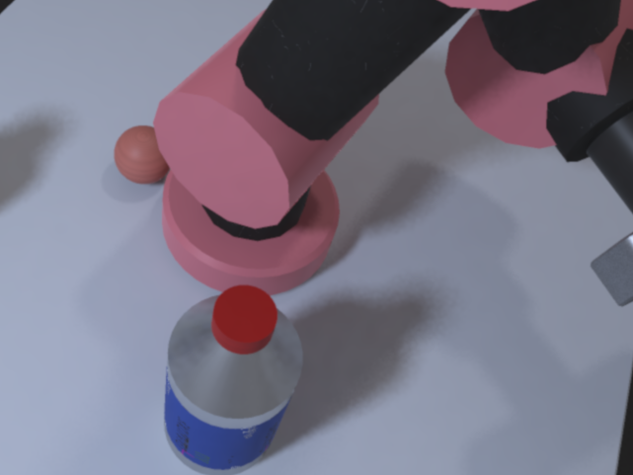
The vector from point (x=285, y=139) to the bottle @ (x=229, y=380) has a length of one hundred twenty-eight millimetres.
The estimated depth of point (x=285, y=139) from the camera is three hundred ninety-three millimetres.
The ball @ (x=140, y=155) is at a depth of five hundred seventeen millimetres.
The segment joining the ball @ (x=140, y=155) and point (x=352, y=407) has a length of two hundred twenty-five millimetres.
Looking at point (x=262, y=284) and the bottle @ (x=229, y=380), the one further back is point (x=262, y=284).
